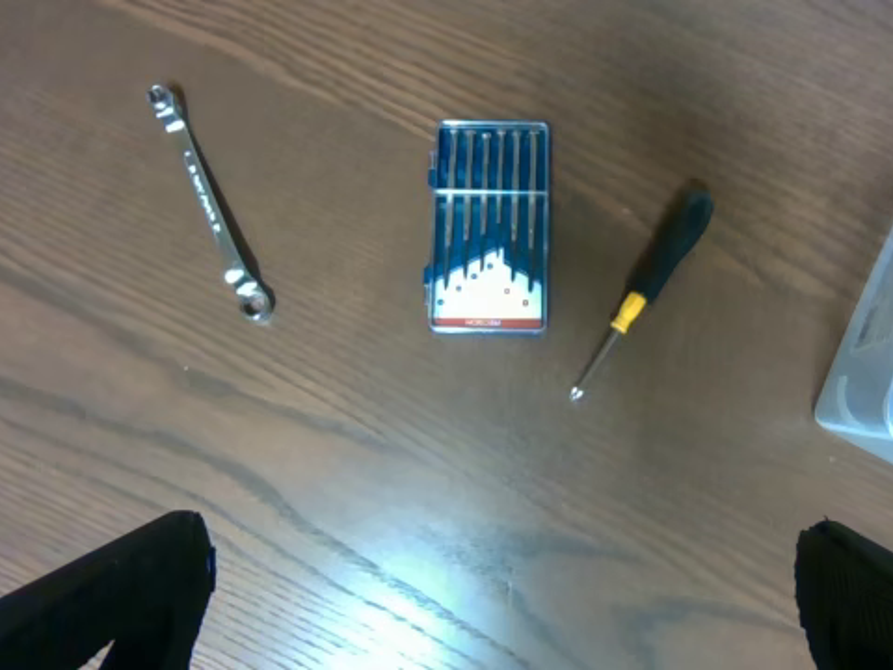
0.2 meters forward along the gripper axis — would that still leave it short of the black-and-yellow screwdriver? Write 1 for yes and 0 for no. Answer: 1
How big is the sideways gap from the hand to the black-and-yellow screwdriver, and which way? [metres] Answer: right 0.115 meters
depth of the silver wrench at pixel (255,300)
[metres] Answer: about 0.370 meters
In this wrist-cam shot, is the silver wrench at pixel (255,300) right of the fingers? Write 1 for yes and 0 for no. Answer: 0
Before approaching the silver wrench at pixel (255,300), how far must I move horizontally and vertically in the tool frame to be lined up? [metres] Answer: left 0.154 meters / down 0.072 meters
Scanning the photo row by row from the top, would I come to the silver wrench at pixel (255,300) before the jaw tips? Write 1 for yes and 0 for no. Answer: 1
